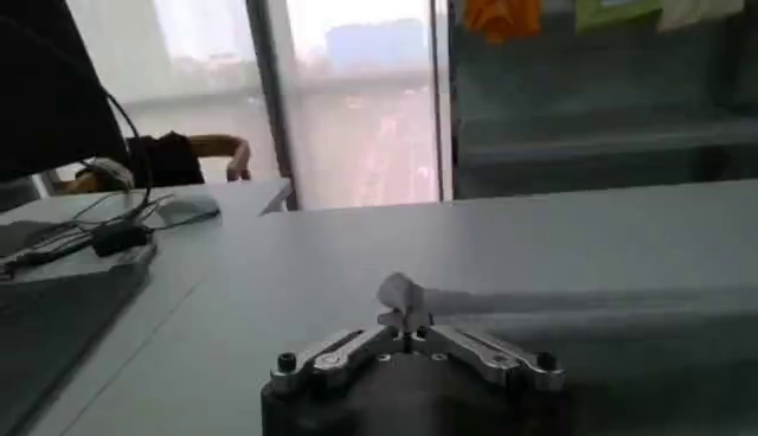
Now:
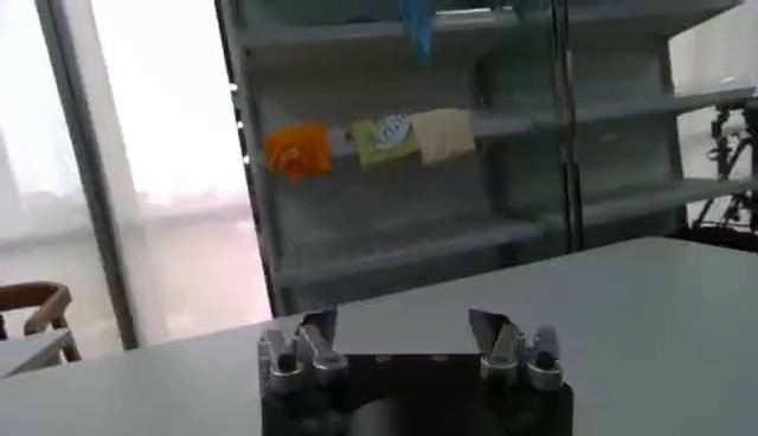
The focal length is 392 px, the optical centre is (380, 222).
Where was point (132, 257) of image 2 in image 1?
[295, 120]
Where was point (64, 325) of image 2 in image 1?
[249, 176]
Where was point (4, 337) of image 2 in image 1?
[202, 179]
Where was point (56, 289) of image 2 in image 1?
[239, 143]
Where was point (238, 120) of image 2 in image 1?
out of view
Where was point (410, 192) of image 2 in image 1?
[604, 71]
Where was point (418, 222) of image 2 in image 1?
[605, 108]
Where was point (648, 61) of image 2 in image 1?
out of view
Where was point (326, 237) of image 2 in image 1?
[494, 116]
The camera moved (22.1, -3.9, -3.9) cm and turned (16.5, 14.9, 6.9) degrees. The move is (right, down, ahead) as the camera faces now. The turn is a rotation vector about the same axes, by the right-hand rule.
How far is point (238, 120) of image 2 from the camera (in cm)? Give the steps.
In image 1: out of view, so can't triangulate
Estimated depth ≈ 99.6 cm
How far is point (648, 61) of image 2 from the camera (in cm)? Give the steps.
In image 1: out of view, so can't triangulate
Estimated depth ≈ 177.1 cm
